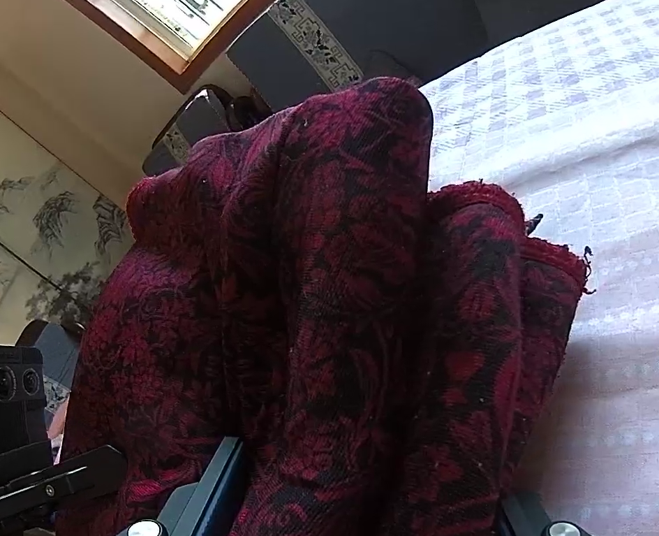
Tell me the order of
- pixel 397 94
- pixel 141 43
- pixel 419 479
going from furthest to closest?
pixel 141 43 → pixel 397 94 → pixel 419 479

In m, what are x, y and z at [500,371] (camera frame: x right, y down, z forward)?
(0.034, 0.020, 0.078)

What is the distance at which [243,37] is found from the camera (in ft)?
3.842

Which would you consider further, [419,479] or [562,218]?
[562,218]

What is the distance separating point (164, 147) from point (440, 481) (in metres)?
1.744

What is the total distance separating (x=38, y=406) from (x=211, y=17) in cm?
173.1

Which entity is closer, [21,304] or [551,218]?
[551,218]

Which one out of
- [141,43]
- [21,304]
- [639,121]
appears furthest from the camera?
[21,304]

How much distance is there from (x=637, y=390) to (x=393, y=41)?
1112 millimetres

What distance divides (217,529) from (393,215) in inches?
3.10

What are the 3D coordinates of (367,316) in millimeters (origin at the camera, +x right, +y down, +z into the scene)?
(8, 10, 87)

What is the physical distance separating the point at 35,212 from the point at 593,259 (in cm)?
219.0

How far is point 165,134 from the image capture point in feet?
5.098

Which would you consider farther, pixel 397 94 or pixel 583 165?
pixel 583 165

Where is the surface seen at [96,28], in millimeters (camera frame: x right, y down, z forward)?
(-939, -1011, 1362)

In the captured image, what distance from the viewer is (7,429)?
6.91 inches

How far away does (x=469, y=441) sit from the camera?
73 millimetres

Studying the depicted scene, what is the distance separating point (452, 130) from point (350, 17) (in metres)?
0.950

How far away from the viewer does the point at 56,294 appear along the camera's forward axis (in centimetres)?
175.0

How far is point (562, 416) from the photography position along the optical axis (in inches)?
4.16

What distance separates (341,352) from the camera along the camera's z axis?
0.085 m

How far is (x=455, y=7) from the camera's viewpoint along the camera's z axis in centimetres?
86.4

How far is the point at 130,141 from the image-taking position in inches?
69.67
